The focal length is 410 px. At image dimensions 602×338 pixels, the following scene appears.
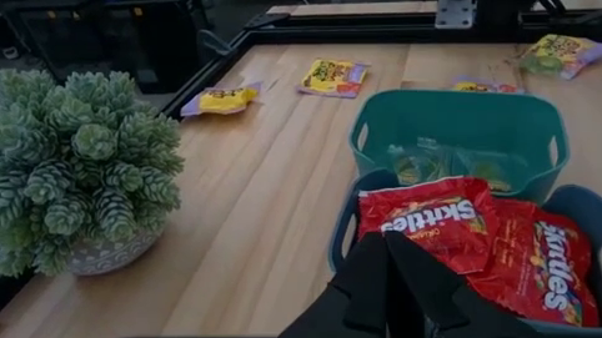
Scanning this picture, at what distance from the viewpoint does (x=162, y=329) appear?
0.896 feet

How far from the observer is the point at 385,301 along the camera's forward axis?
73 millimetres

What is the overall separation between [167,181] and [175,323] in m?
0.095

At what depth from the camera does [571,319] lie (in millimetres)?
183

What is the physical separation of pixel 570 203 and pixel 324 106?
289 mm

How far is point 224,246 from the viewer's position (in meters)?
0.323

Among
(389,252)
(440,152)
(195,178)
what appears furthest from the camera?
(195,178)

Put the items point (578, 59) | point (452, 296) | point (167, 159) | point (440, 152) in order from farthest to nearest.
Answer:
1. point (578, 59)
2. point (440, 152)
3. point (167, 159)
4. point (452, 296)

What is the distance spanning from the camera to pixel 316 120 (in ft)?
1.469

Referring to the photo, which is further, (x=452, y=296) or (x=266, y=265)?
(x=266, y=265)

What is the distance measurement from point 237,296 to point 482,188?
0.585 ft

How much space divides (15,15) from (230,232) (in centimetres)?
301.5

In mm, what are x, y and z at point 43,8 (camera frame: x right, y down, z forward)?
(-1484, -932, 2505)

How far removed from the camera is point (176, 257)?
1.060 feet

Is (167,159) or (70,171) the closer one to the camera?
(70,171)

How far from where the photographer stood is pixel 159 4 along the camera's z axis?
2.216 m

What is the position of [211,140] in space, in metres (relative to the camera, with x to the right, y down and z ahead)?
(-0.095, -0.031, 0.450)

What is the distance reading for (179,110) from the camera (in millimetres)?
490

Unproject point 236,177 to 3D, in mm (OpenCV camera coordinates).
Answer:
(-60, 8, 391)

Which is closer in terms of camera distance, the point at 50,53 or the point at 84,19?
the point at 84,19

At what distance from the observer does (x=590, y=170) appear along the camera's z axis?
0.320m

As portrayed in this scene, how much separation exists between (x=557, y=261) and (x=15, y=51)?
4.213m

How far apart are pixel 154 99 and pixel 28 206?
8.039ft
